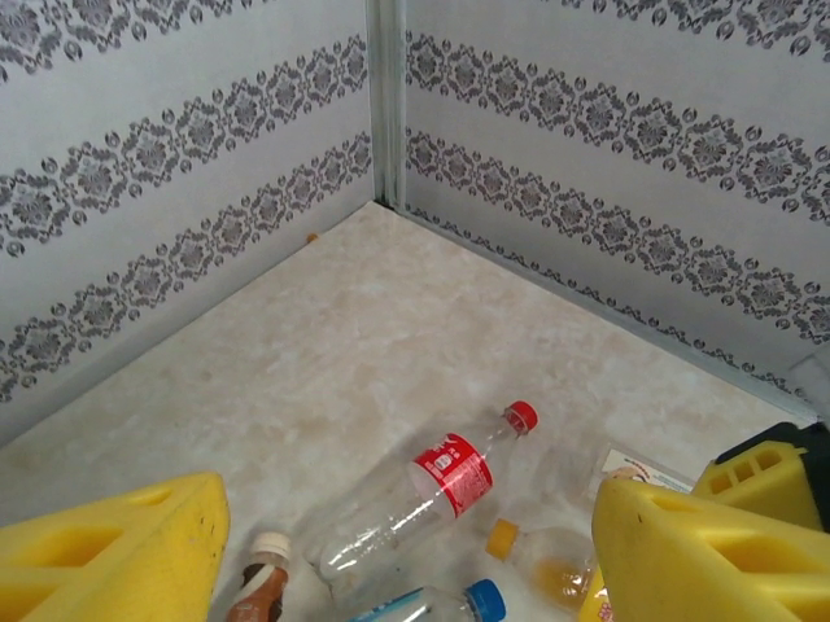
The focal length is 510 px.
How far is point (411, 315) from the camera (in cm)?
63.5
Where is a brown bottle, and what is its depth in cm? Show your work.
Position in the image: (257, 603)
Edges: (243, 573), (284, 588)
Apparent size = √((284 − 243)² + (588 − 573)²) = 44 px
Physical size ≈ 3.5 cm
Depth = focal length × physical size ÷ apparent size = 510 × 3.5 ÷ 44 = 40.6 cm
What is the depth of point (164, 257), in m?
0.576
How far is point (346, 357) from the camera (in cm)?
59.0
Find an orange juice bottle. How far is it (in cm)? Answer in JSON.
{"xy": [551, 557], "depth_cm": 41.8}
